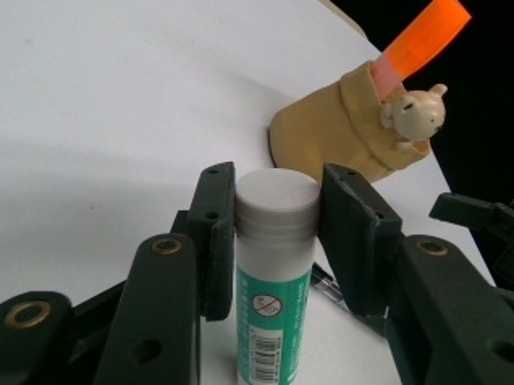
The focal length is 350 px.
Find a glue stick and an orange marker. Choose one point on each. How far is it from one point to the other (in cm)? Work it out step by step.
Glue stick: pixel (275, 264), depth ~ 9.2 cm
Orange marker: pixel (419, 39), depth ~ 17.9 cm
Difference across the image ~ 12.5 cm
Depth difference = 17.9 - 9.2 = 8.7 cm
Distance = sqrt(difference across the image**2 + depth difference**2) = sqrt(12.5**2 + 8.7**2) = 15.2 cm
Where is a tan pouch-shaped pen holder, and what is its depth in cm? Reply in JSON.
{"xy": [340, 130], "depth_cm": 20.5}
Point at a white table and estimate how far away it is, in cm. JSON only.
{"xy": [75, 94], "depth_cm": 15.6}
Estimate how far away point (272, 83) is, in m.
0.28
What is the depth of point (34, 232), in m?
0.12
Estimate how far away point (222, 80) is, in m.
0.24
